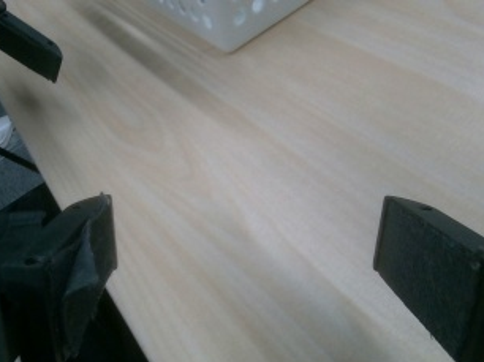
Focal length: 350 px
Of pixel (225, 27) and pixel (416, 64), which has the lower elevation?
pixel (416, 64)

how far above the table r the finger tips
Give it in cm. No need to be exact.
4 centimetres

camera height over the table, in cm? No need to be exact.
14 centimetres

